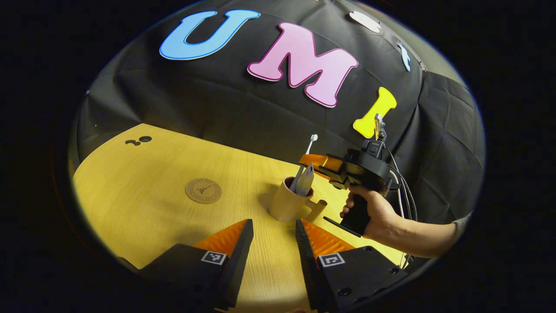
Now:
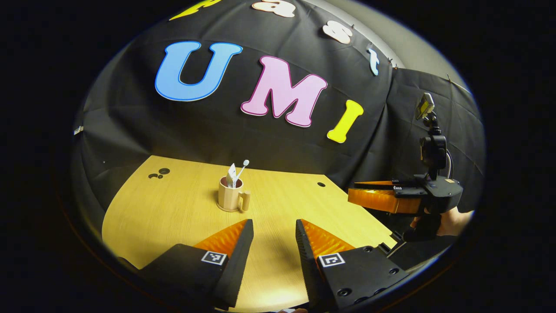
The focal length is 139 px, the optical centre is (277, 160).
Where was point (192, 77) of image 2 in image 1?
[198, 37]
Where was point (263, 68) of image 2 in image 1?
[281, 32]
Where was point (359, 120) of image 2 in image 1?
[390, 114]
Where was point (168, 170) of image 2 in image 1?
[150, 138]
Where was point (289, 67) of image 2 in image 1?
[313, 36]
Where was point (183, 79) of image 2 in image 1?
[188, 40]
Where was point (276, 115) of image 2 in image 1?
[292, 84]
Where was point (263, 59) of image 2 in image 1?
[283, 24]
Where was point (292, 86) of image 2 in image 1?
[317, 55]
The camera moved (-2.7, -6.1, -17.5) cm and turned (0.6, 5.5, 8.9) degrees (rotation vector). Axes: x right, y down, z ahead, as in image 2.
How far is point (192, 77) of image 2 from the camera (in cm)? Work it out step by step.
Same point in image 1: (198, 37)
Lens distortion: too large to triangulate
Estimated depth: about 36.1 cm
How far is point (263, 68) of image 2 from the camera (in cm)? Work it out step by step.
Same point in image 1: (281, 32)
Lens distortion: too large to triangulate
Estimated depth: about 44.6 cm
